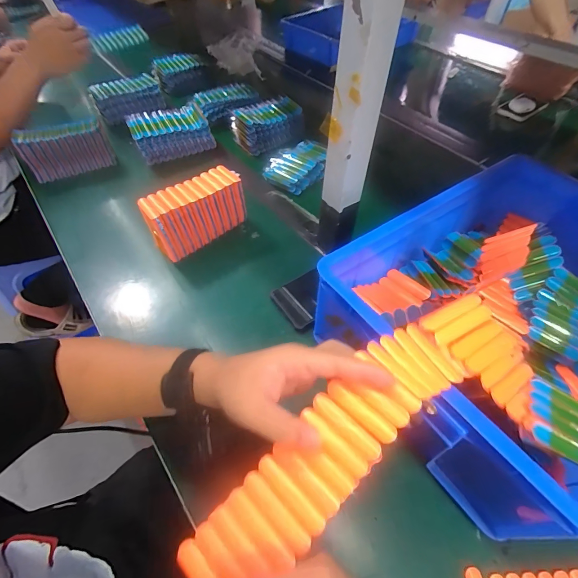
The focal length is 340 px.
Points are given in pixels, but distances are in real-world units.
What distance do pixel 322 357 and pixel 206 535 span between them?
0.151 meters

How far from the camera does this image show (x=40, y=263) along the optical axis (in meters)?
0.964

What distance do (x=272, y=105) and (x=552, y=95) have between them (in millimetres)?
812

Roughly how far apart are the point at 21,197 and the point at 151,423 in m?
0.757

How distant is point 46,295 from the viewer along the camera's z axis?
100.5 cm

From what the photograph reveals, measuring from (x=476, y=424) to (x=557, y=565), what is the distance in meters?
0.195

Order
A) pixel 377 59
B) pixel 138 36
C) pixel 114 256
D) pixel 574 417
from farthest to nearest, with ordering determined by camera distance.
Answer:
pixel 138 36 → pixel 114 256 → pixel 377 59 → pixel 574 417

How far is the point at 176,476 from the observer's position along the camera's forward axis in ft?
1.256

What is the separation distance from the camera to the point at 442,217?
46.4cm

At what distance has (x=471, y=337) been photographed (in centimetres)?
30.7

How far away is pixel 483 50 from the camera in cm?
137.6

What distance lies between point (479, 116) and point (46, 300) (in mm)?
1484

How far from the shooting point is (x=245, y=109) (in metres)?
0.782

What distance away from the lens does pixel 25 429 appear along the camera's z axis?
34.1cm

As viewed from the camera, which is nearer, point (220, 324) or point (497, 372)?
point (497, 372)

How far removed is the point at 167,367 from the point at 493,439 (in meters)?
0.293

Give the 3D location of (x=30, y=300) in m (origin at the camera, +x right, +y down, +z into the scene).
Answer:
(-0.758, 0.032, 0.993)

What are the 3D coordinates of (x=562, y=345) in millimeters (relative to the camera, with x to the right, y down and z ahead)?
(320, 67, 396)

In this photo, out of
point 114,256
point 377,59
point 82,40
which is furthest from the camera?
point 82,40

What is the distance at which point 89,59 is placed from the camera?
0.795 meters

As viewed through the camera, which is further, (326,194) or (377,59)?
(326,194)

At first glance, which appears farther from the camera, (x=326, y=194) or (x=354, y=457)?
(x=326, y=194)

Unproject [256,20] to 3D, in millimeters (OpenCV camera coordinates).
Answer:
(-160, -1338, 1682)
